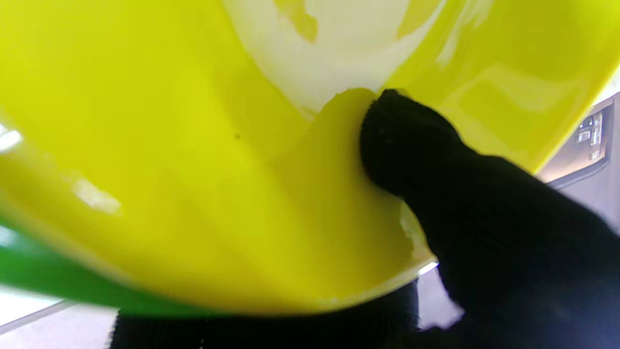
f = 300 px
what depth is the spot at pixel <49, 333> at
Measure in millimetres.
~285 millimetres

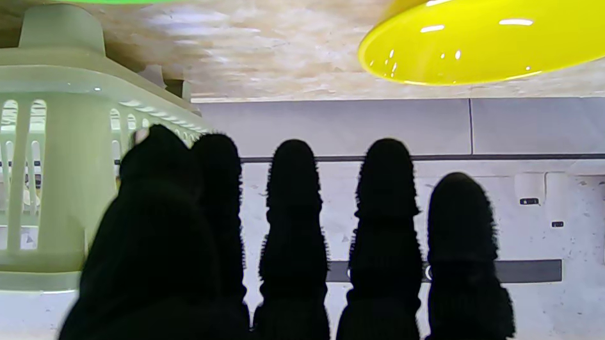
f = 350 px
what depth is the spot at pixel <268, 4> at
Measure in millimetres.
~249 millimetres

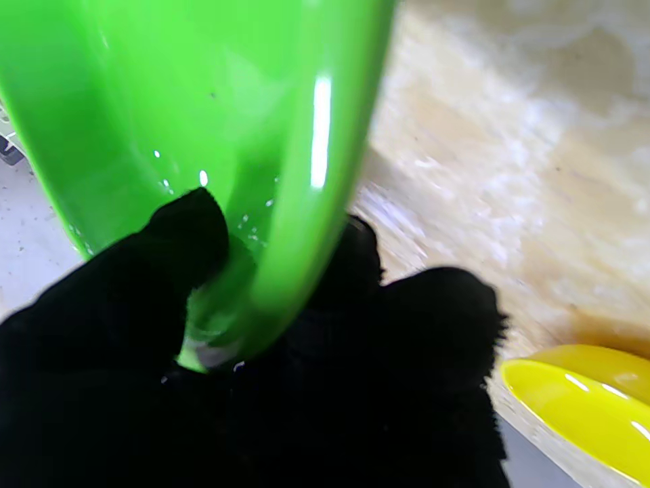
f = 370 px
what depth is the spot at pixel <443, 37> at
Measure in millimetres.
~178 millimetres

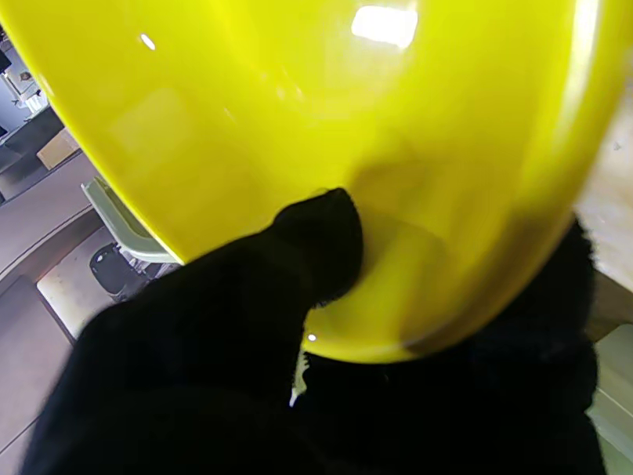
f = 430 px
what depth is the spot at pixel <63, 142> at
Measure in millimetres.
~995 millimetres

